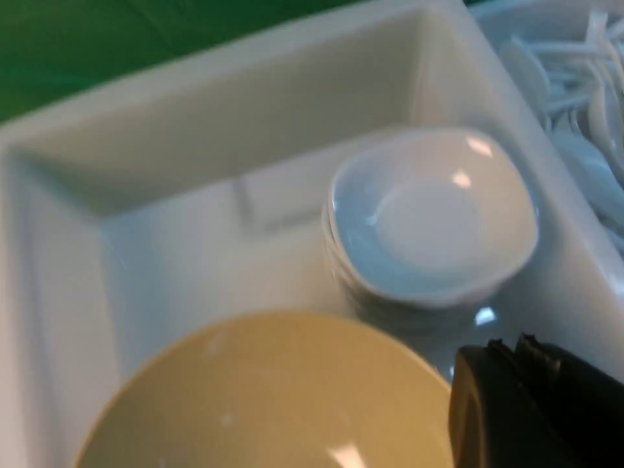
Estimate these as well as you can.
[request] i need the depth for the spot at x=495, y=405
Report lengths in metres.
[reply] 0.094 metres, roughly.
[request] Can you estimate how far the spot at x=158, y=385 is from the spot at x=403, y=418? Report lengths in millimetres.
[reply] 140 millimetres
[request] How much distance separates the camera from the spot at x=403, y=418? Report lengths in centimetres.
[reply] It's about 33.4 centimetres away.
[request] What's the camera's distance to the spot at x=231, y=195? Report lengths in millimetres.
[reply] Somewhere near 569 millimetres.
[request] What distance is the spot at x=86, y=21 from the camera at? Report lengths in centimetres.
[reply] 46.8 centimetres from the camera.
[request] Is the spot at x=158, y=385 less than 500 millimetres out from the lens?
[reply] Yes.
